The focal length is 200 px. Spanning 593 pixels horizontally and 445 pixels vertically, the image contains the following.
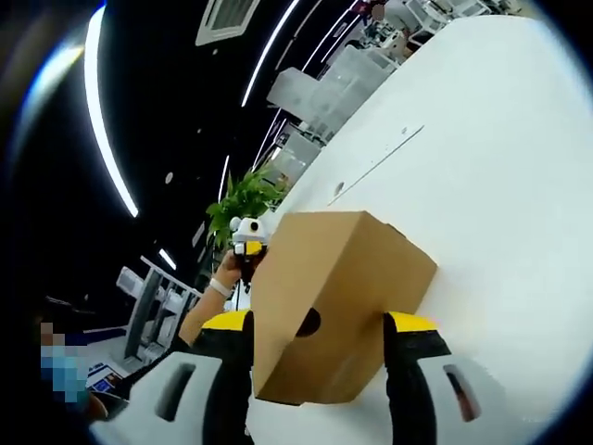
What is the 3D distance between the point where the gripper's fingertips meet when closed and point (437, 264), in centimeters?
10.3

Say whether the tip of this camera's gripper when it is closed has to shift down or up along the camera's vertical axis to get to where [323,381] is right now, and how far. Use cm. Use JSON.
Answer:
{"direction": "down", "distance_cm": 5.8}

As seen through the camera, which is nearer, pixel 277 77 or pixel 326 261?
pixel 326 261

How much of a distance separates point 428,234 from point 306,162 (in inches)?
69.78

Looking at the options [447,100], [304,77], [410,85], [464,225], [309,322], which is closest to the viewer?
[309,322]

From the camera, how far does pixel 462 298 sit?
10.4cm

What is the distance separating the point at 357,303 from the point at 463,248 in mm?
103

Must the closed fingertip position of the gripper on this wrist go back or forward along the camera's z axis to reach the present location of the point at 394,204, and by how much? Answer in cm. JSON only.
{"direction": "forward", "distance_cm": 11.7}

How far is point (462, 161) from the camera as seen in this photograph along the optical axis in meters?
0.155

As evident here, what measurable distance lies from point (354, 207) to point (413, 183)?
13.8cm

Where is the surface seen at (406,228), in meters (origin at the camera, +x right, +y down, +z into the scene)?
(0.109, 0.003, 0.204)

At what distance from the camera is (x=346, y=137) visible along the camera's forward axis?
26.63 inches

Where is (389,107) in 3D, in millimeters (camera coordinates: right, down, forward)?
(217, -327, 430)

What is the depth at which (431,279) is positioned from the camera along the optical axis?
0.132 metres

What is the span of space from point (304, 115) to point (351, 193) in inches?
205.87

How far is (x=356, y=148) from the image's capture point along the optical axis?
51.3cm

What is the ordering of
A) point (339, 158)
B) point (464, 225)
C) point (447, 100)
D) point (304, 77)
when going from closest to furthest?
point (464, 225) → point (447, 100) → point (339, 158) → point (304, 77)

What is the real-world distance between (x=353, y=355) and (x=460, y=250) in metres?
0.118

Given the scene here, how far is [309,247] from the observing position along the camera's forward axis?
6.14 inches

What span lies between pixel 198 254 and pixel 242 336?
17.546 ft

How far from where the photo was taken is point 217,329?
0.080 meters

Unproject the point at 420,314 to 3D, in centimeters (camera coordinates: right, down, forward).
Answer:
(9.2, 7.4, 13.2)

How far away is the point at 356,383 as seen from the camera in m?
0.120

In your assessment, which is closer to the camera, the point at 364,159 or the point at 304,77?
the point at 364,159

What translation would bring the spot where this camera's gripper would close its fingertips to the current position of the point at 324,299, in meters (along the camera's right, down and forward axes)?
(-0.003, -0.014, -0.024)

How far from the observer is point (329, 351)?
0.353 feet
